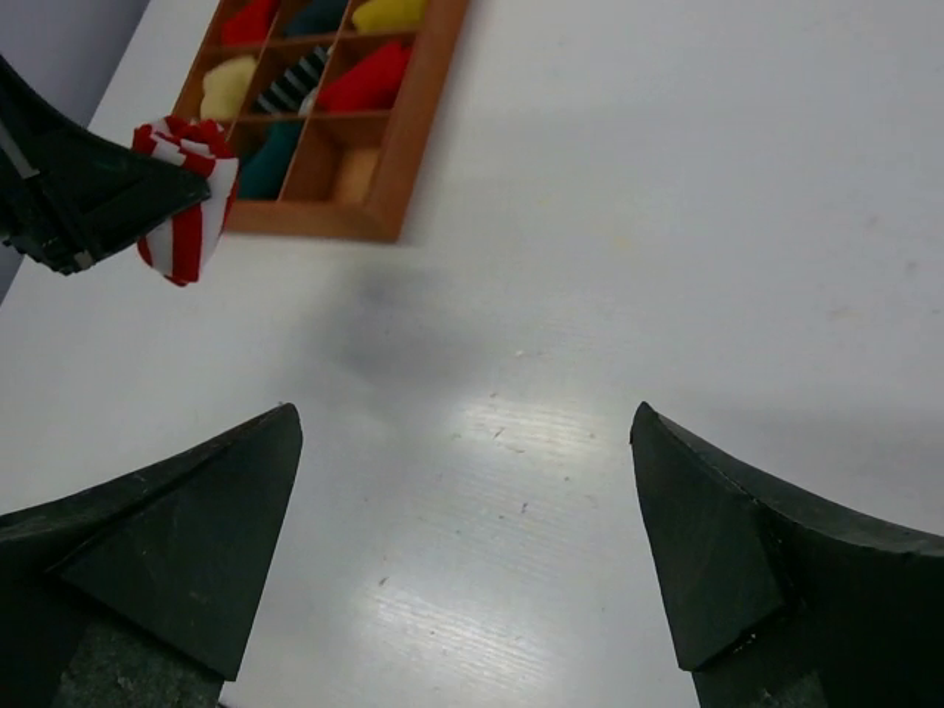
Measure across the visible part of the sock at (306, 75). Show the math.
True span ~ 7.3 cm
Edge pixels: (270, 112), (327, 55)
Span in the image = sqrt((327 - 270)**2 + (112 - 55)**2) = 81 px
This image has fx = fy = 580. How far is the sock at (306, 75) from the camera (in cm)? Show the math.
Distance = focal length * true span / span in the image = 580 * 7.3 / 81 = 52.3 cm
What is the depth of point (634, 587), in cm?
33.2
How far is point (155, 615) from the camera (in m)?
0.086
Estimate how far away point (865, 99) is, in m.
0.375
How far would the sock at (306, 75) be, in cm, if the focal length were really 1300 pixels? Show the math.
Distance = focal length * true span / span in the image = 1300 * 7.3 / 81 = 117.2 cm
